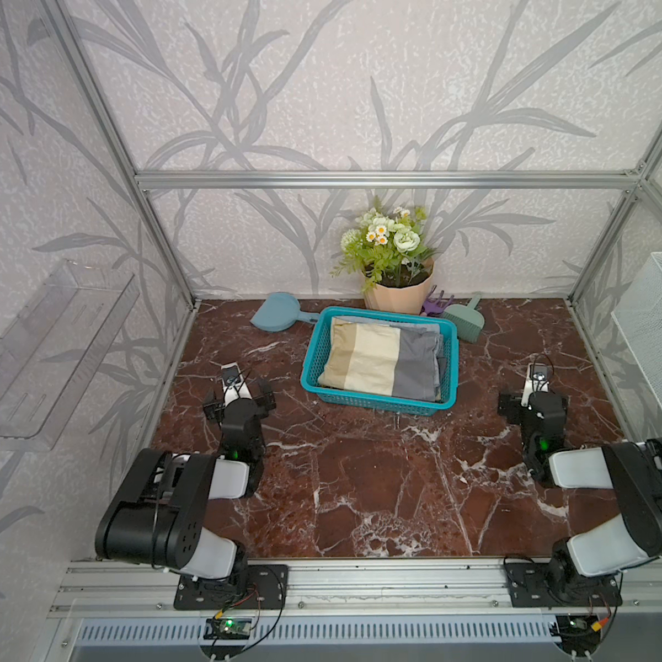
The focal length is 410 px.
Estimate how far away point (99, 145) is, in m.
0.866
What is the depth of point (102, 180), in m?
0.880
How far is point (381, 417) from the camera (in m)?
0.981
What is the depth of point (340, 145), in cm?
92.7
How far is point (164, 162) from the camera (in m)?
0.947
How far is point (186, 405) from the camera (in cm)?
99.7
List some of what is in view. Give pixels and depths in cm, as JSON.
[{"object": "beige grey striped pillowcase", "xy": [393, 359], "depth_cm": 100.8}, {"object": "purple pink toy rake", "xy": [432, 307], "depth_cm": 121.2}, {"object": "green toy scoop", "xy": [469, 322], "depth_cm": 116.7}, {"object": "teal plastic basket", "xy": [355, 358], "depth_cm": 99.7}, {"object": "potted artificial flower plant", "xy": [387, 249], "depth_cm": 91.2}]
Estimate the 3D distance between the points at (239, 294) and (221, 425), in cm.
53.9
